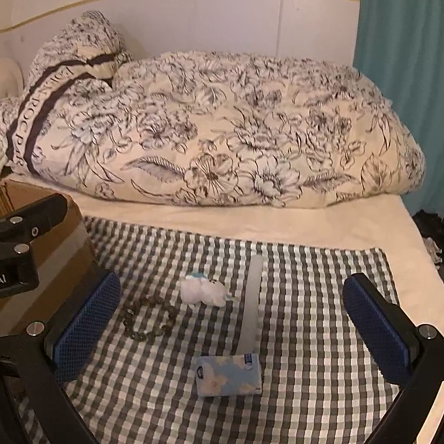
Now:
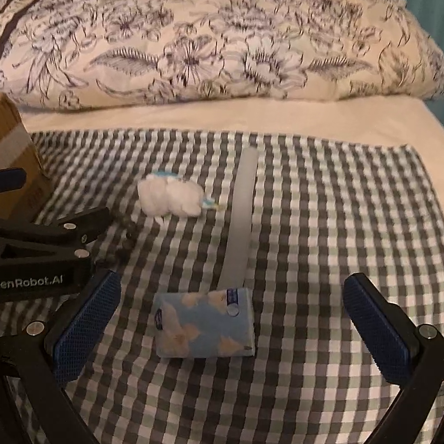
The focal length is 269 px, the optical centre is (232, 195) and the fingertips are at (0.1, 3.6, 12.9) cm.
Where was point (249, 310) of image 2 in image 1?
[258, 366]
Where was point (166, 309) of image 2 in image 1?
[205, 366]
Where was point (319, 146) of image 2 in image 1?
[308, 252]
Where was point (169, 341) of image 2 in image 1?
[207, 385]
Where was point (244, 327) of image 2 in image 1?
[256, 376]
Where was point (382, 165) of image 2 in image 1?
[354, 265]
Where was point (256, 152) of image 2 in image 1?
[261, 258]
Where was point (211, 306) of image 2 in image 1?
[234, 364]
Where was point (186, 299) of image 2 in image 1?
[218, 360]
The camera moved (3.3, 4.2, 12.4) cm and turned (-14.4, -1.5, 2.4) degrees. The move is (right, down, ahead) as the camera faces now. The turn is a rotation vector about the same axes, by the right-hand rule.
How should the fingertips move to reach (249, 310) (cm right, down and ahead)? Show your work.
In image 1: (258, 366)
Lens distortion: too large to triangulate
Depth by eye ≈ 18.3 cm
Right of the camera ≈ 1.2 cm
Down from the camera ≈ 8.4 cm
Offset = (right, down, depth) - fingertips = (1.2, 8.4, 18.3) - (0.1, 3.6, 12.9) = (1.1, 4.8, 5.4) cm
Between the fingers? no
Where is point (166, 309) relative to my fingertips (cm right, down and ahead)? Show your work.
In image 1: (205, 366)
Lens distortion: large, but it mostly cancels out here
Without the rotation = (205, 366) rotated by (14.4, 1.5, -2.4) degrees = (220, 283)
Disparity in x = 220 - 166 = 54 px
Pixels from centre = 220 - 232 = -12 px
Depth = (focal length · move right - pixels from centre · move ahead) / disparity = (269 · 3.3 - (-12) · 12.4) / 54 = (887.7 - (-148.8)) / 54 = 1036.5 / 54 = 19.2 cm
Right of the camera ≈ -5.2 cm
Down from the camera ≈ 8.9 cm
Offset = (right, down, depth) - fingertips = (-5.2, 8.9, 19.2) - (0.1, 3.6, 12.9) = (-5.3, 5.3, 6.3) cm
Between the fingers? no
